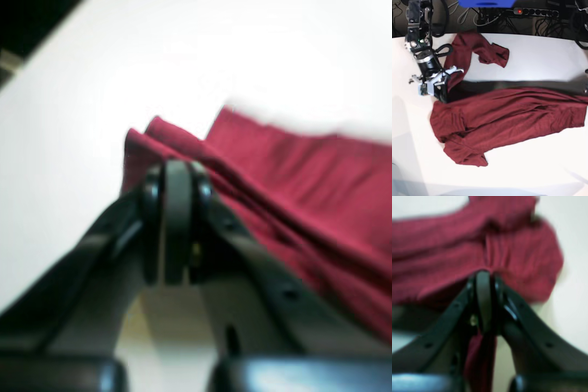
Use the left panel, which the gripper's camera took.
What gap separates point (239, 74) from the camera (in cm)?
31.9

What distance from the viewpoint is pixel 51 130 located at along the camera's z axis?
0.27m

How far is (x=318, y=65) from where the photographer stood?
1.101 feet

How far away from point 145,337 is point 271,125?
0.22m

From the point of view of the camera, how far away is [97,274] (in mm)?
68

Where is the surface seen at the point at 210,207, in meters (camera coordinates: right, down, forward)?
(0.005, 0.004, 0.098)

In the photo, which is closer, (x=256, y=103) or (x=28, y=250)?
(x=28, y=250)

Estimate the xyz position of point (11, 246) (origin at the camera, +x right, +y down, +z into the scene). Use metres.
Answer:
(-0.143, 0.039, 0.216)

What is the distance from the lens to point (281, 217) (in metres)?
0.24

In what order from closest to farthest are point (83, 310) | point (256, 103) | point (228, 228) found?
point (83, 310)
point (228, 228)
point (256, 103)

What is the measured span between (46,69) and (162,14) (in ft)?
0.49

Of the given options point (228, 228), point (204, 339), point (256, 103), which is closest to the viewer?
point (228, 228)

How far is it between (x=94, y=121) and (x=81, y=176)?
2.37 inches

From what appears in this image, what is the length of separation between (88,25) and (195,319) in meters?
0.33

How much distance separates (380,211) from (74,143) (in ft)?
0.91

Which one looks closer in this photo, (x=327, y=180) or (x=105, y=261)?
(x=105, y=261)

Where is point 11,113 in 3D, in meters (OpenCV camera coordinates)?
(-0.177, -0.079, 0.269)

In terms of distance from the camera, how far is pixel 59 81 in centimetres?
29.2

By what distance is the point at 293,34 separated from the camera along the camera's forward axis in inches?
13.91

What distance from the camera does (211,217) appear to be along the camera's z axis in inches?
3.62

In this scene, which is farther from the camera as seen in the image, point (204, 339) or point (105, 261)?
point (204, 339)

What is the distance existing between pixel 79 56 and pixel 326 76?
264mm

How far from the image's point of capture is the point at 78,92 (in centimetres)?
28.8
